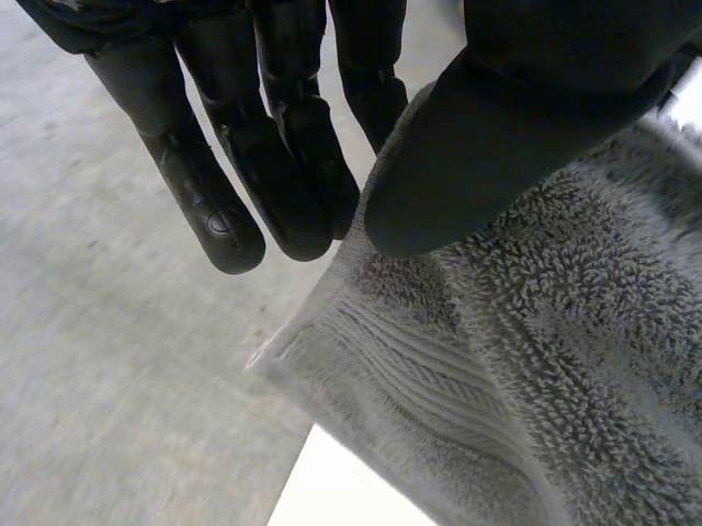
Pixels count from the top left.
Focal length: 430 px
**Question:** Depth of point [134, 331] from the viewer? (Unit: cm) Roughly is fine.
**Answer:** approx. 60 cm

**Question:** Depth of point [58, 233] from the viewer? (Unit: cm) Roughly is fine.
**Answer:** approx. 59 cm

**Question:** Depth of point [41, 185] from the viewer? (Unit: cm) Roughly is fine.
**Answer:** approx. 59 cm

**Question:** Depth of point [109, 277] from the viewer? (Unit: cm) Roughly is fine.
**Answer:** approx. 61 cm

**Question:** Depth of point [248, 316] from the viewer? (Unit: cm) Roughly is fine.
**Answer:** approx. 69 cm

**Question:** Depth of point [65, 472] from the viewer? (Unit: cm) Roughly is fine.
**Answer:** approx. 52 cm

